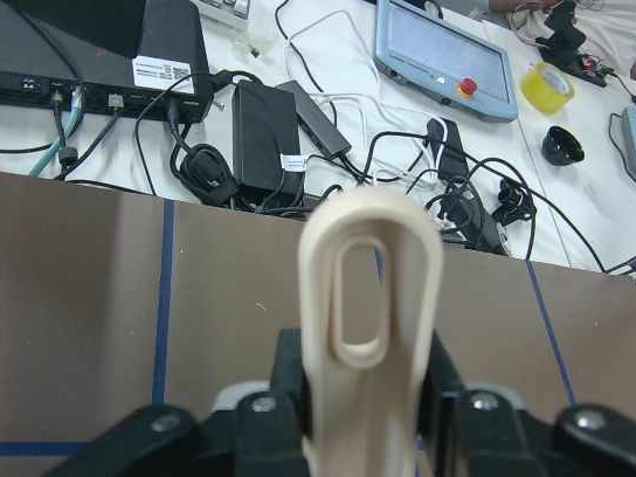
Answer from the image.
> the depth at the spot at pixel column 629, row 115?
1478 millimeters
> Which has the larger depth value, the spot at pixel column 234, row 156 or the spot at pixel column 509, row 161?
The spot at pixel column 509, row 161
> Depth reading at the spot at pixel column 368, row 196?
121 millimeters
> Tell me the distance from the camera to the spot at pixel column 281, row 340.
148 millimeters
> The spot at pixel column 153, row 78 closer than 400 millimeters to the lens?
No
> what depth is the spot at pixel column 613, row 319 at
775 millimeters
